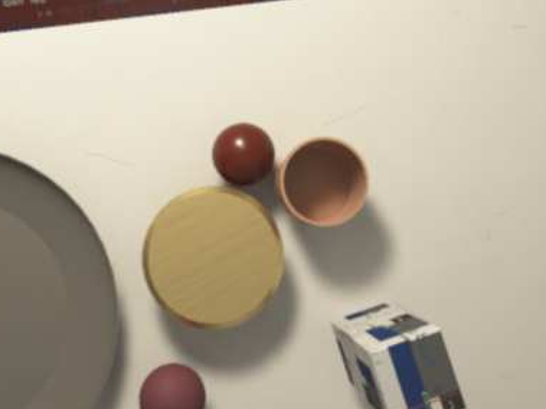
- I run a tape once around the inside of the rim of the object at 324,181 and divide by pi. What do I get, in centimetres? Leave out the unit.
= 4.9
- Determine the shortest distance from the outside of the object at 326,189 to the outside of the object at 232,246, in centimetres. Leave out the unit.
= 1.0
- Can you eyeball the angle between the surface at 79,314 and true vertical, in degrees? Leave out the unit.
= 70
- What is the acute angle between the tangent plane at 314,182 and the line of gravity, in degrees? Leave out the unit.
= 90
